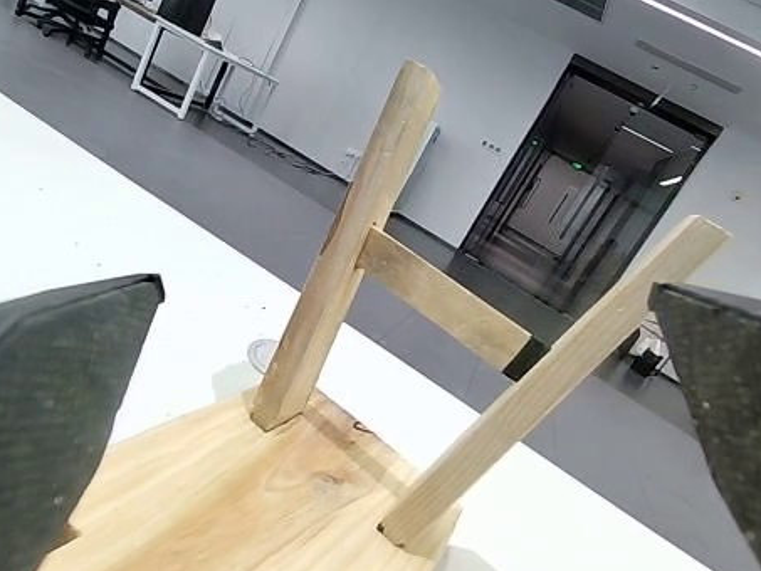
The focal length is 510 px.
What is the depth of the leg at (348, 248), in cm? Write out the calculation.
Actual size ≈ 20.9 cm
Opposite edges: (268, 429), (428, 69)
Size in pixels = √((428 - 268)² + (429 - 69)²) = 394 px
Distance from the camera = focal length · actual size / size in pixels = 510 · 20.9 / 394 = 27.1 cm
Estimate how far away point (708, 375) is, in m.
0.077
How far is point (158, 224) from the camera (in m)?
0.481
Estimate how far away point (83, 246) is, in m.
0.379
